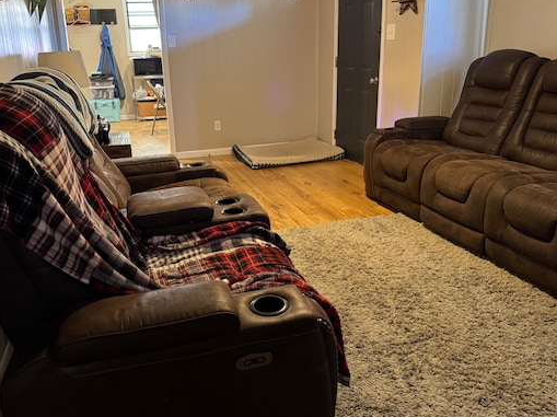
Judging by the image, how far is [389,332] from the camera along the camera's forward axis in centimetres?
207

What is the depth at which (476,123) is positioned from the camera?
3400 mm

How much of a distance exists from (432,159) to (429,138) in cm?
63

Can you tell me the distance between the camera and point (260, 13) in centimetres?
514

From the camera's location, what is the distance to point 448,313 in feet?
7.24

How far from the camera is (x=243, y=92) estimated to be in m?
5.34

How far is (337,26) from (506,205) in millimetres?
3233

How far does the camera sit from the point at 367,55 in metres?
4.53

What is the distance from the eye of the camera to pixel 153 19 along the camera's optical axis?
8322 millimetres

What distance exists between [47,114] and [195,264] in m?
0.66

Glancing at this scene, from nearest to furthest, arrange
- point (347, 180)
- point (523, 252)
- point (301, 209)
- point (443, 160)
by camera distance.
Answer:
point (523, 252), point (443, 160), point (301, 209), point (347, 180)

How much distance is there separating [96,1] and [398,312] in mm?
7837

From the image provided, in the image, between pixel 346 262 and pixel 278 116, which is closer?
pixel 346 262

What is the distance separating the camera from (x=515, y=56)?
325cm

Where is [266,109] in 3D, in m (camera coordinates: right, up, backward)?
(-0.14, 1.15, -5.49)

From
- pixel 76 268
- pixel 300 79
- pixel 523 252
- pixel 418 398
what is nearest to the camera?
pixel 76 268

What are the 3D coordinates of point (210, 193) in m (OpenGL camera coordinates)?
(-0.34, 0.08, -2.36)

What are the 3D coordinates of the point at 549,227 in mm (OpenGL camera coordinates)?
(1224, -82, -2207)

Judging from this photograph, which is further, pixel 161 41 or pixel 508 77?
pixel 161 41

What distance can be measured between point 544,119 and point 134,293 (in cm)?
279

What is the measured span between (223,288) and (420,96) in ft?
10.5

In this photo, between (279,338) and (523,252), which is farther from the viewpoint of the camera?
(523,252)

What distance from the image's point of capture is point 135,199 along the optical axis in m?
2.03
